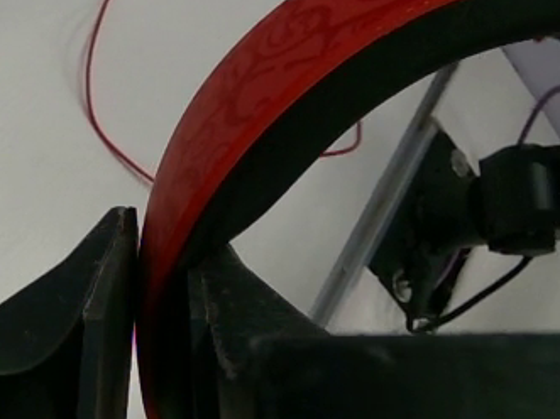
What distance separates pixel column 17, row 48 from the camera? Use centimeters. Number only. 39.8
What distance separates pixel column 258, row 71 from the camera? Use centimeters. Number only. 10.7
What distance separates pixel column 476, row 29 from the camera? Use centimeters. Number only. 10.0
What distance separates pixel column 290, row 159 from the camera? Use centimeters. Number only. 10.7
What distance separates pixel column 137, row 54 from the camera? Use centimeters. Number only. 46.3
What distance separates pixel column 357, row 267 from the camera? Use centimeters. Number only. 58.2
